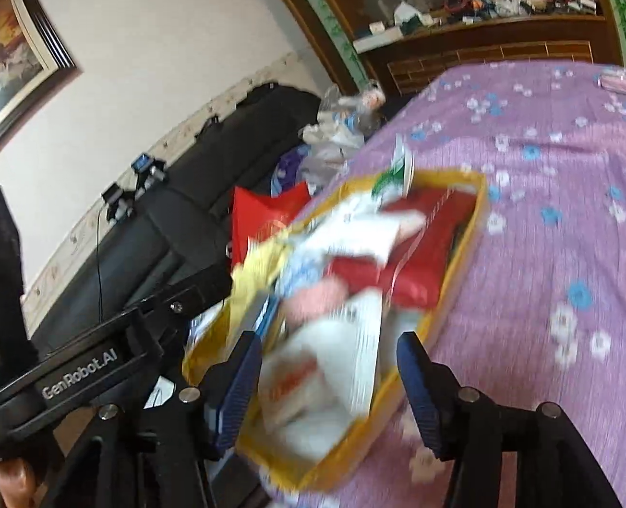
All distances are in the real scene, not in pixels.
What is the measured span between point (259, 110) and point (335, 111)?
349 millimetres

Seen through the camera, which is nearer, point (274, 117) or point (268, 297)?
point (268, 297)

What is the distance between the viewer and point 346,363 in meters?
0.147

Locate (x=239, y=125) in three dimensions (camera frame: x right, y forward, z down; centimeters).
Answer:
(-32.7, 119.5, -56.4)

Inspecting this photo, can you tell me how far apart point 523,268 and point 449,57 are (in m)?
1.193

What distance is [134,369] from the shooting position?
79 millimetres

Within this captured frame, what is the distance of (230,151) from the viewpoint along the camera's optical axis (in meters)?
1.162

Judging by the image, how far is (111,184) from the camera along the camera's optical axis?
1.016 meters

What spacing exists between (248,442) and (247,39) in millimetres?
1759

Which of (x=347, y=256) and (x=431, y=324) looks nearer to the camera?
(x=431, y=324)

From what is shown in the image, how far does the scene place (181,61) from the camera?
1.104 m

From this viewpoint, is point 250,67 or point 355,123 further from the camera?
point 250,67

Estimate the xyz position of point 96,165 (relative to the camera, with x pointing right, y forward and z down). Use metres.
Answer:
(-0.917, 0.960, -0.376)

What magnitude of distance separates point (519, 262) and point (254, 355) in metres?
0.213

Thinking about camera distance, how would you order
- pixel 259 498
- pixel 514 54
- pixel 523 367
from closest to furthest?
pixel 523 367 → pixel 259 498 → pixel 514 54

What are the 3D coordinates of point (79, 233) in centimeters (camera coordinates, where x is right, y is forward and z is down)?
(-96.7, 94.0, -8.9)

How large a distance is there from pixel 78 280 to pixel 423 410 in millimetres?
1208

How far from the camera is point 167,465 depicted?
1.95 inches

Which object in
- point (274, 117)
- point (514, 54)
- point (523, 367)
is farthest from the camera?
point (274, 117)

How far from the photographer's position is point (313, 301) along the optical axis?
180 millimetres

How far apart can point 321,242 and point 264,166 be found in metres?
1.079

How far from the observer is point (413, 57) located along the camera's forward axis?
1.064 metres

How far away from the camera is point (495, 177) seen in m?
0.273
